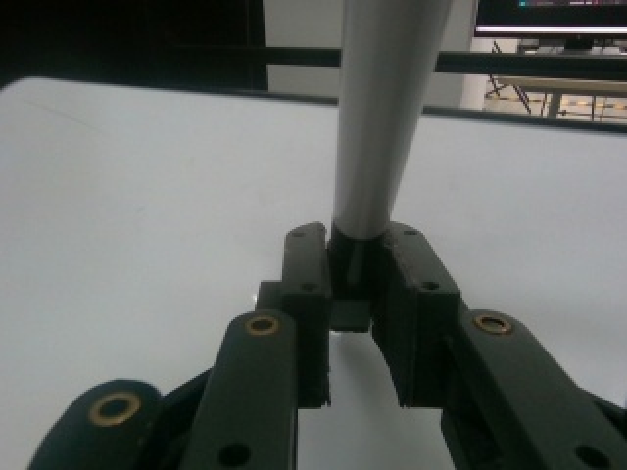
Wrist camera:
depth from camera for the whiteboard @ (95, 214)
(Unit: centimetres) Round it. It's roughly 18 centimetres from the lens.
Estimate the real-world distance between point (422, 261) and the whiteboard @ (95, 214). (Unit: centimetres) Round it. Straight line: 15 centimetres.
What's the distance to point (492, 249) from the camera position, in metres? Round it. Maybe 0.13 metres.
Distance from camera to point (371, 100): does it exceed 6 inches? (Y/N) N
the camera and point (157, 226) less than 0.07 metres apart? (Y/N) N
